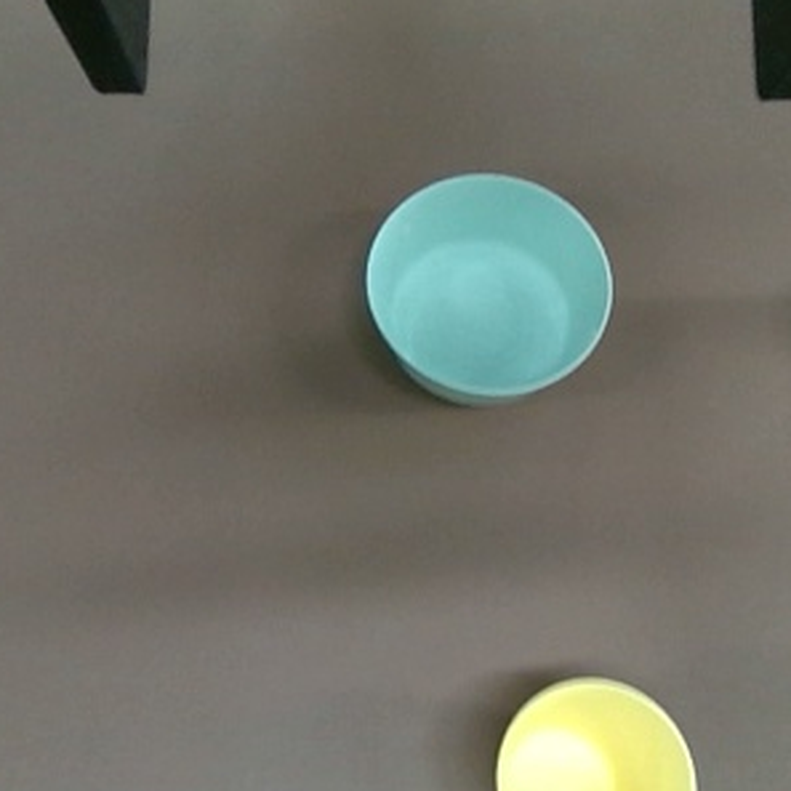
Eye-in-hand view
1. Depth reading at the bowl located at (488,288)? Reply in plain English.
55.6 cm.
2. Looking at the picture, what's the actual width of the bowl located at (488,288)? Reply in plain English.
roughly 12.0 cm
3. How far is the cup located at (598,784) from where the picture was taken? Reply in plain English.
47.1 cm.
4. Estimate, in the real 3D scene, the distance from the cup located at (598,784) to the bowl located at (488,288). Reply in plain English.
About 25.9 cm, straight-line.
